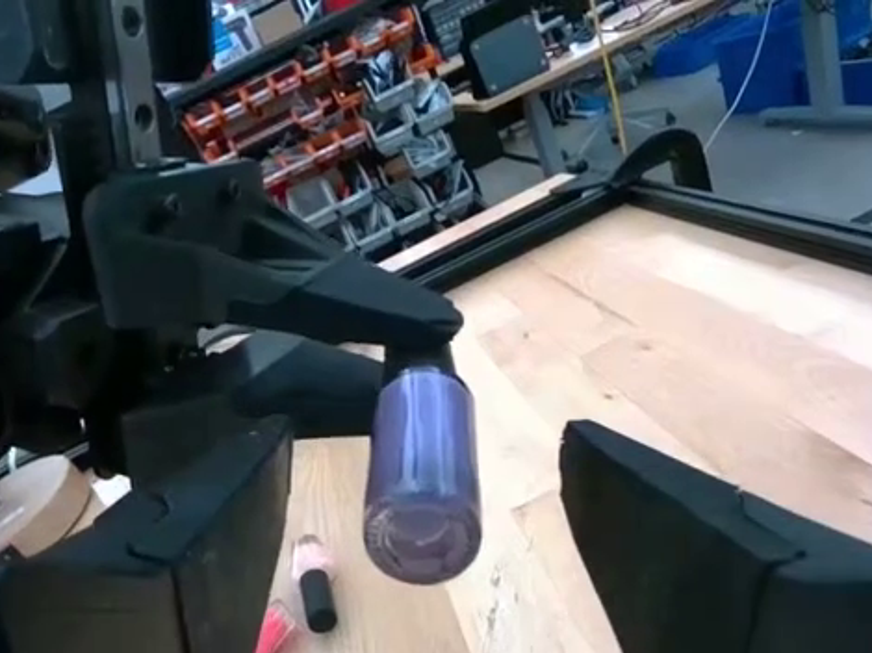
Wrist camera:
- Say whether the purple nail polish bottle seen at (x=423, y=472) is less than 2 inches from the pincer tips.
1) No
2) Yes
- 2
